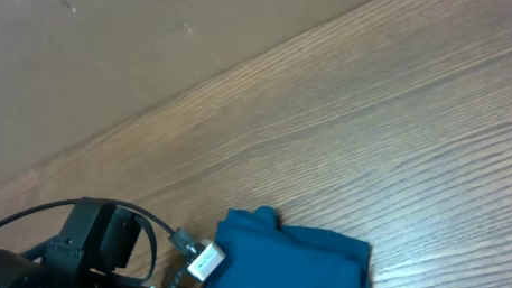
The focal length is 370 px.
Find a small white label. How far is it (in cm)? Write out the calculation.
Location: (204, 260)
Opposite edges: (193, 276), (219, 248)
Size in the image = sqrt((219 - 193)^2 + (276 - 248)^2) = 38 px
Actual size ≈ 4.1 cm
Depth = focal length * actual size / size in the image = 370 * 4.1 / 38 = 39.9 cm
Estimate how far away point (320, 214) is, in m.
0.473
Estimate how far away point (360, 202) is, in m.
0.458
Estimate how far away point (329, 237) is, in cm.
44.7
